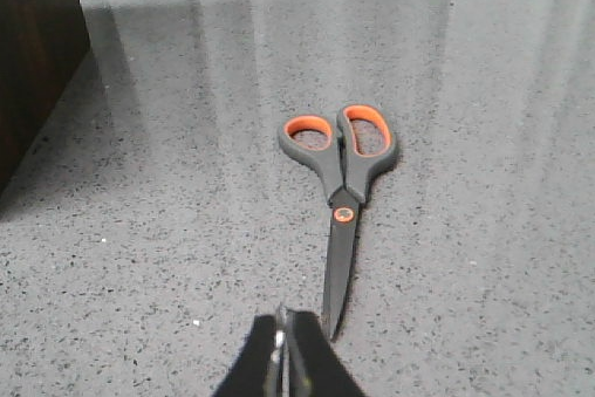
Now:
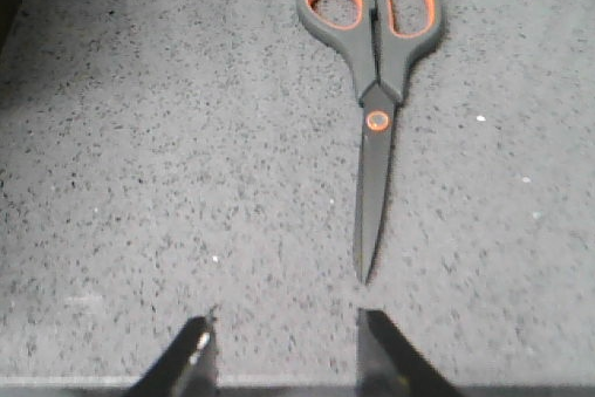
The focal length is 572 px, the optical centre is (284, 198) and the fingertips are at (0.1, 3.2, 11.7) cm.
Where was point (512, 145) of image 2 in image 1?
[459, 237]
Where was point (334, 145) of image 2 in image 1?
[307, 235]
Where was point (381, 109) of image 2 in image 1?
[347, 205]
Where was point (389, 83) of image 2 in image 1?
[354, 188]
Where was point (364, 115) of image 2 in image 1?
[333, 211]
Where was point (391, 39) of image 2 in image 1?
[355, 157]
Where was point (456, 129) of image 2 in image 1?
[411, 225]
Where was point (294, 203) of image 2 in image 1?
[270, 278]
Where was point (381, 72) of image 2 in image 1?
[346, 180]
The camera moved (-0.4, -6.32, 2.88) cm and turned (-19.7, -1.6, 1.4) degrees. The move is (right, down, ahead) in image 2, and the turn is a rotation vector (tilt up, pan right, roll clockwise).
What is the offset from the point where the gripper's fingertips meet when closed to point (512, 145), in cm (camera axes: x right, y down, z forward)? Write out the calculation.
Match in image 1: (459, 237)
Lens distortion: small
With the camera's turn undone = (459, 237) rotated by (19.7, 1.6, -1.4) degrees = (482, 31)
Shift in y = 31 - 145 = -114 px
Pixels from centre = 31 - 198 = -167 px
Depth = (focal length · move down - pixels from centre · move ahead) / shift = (572 · (-6.32) - (-167) · 2.88) / (-114) = (-3615.04 - (-480.96)) / (-114) = -3134.08 / (-114) = 27.5 cm
Right of the camera = (x - centre x) · depth / focal length = (512 - 284) · 27.5 / 572 = 11.0 cm
Down from the camera = (y - centre y) · depth / focal length = (145 - 198) · 27.5 / 572 = -2.5 cm
Offset = (right, down, depth) - fingertips = (11.0, -2.5, 27.5) - (0.1, 3.2, 11.7) = (10.9, -5.7, 15.8) cm
Between the fingers? no
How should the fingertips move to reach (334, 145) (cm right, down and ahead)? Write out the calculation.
Match in image 1: (307, 235)
Lens distortion: small
With the camera's turn undone = (307, 235) rotated by (19.7, 1.6, -1.4) degrees = (323, 33)
Shift in y = 33 - 145 = -112 px
Pixels from centre = 33 - 198 = -165 px
Depth = (focal length · move down - pixels from centre · move ahead) / shift = (572 · (-6.32) - (-165) · 2.88) / (-112) = (-3615.04 - (-475.2)) / (-112) = -3139.84 / (-112) = 28.0 cm
Right of the camera = (x - centre x) · depth / focal length = (334 - 284) · 28.0 / 572 = 2.4 cm
Down from the camera = (y - centre y) · depth / focal length = (145 - 198) · 28.0 / 572 = -2.6 cm
Offset = (right, down, depth) - fingertips = (2.4, -2.6, 28.0) - (0.1, 3.2, 11.7) = (2.3, -5.8, 16.3) cm
Between the fingers? no
